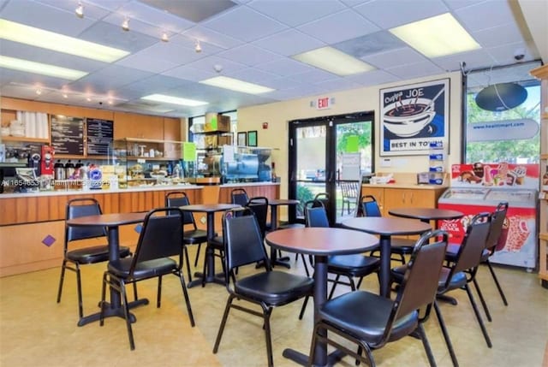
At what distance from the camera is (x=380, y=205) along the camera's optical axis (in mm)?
5391

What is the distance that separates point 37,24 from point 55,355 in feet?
10.1

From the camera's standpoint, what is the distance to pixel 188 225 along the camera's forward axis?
5723mm

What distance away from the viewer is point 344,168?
6.50 meters

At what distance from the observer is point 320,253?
1795 mm

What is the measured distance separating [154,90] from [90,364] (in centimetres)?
507

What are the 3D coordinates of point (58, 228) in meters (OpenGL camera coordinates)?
(-2.67, -0.56, -4.33)

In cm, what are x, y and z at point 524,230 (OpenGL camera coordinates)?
(297, -56, -414)

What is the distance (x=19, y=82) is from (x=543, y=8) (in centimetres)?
696

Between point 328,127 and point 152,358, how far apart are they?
531cm

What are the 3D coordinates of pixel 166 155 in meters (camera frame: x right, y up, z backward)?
(-2.16, 0.57, -7.03)

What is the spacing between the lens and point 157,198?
537cm

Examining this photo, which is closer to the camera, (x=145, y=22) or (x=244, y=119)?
(x=145, y=22)

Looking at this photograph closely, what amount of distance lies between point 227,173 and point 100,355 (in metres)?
4.20

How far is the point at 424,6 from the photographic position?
3174 millimetres

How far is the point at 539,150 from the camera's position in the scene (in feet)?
14.9

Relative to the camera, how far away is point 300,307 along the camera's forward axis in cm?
307

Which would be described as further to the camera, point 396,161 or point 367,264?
point 396,161

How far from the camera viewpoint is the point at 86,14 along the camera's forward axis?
10.7 feet

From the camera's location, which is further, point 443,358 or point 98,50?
point 98,50

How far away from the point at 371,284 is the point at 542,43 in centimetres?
290

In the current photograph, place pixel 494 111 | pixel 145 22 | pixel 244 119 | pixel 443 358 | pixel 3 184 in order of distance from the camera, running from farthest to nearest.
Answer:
1. pixel 244 119
2. pixel 494 111
3. pixel 3 184
4. pixel 145 22
5. pixel 443 358

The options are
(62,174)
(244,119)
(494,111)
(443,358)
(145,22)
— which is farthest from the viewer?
(244,119)
